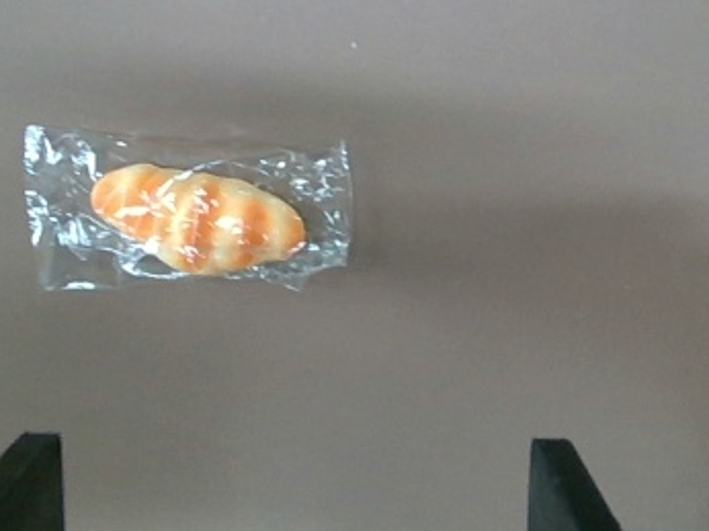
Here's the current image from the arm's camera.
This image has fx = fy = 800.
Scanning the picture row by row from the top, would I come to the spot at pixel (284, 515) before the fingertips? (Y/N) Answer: N.
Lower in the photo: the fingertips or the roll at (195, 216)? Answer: The fingertips.
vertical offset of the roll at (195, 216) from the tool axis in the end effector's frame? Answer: Down 1.5 in.
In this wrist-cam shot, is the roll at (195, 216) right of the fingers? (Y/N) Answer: N.
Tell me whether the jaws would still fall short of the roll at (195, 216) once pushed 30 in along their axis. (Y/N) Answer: N.
